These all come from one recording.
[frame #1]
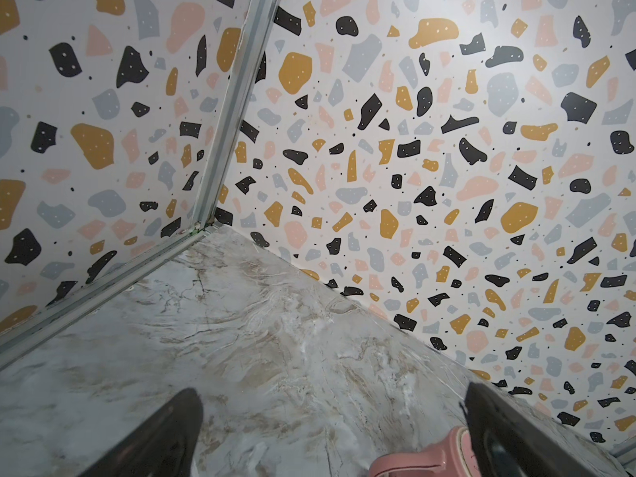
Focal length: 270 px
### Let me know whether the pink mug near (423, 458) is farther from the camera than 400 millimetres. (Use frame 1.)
nope

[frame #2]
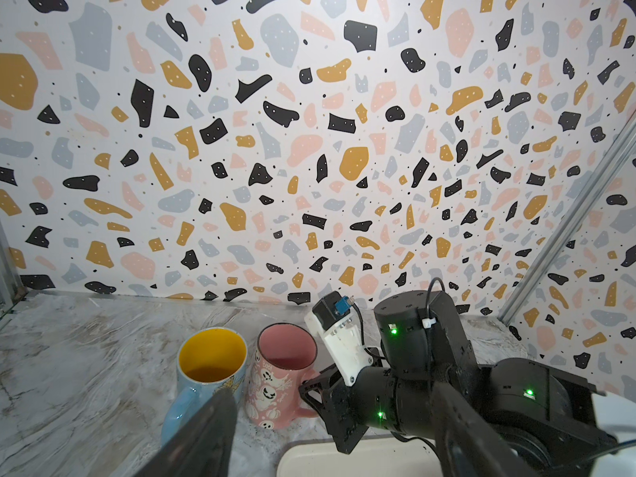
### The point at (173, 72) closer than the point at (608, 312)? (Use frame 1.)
yep

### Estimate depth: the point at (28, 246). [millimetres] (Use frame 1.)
It's 313 millimetres away.

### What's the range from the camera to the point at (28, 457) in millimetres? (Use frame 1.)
Roughly 226 millimetres.

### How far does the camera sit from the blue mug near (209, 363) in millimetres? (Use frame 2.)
Around 391 millimetres.

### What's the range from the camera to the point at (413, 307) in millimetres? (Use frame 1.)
I'd say 628 millimetres.

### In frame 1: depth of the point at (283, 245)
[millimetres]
Around 639 millimetres.

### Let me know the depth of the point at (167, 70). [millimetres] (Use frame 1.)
Its depth is about 378 millimetres.

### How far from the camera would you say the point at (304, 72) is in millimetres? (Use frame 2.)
It's roughly 450 millimetres from the lens.

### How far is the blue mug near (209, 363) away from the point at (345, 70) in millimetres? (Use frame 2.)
~482 millimetres

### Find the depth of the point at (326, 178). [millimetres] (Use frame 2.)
Around 537 millimetres.

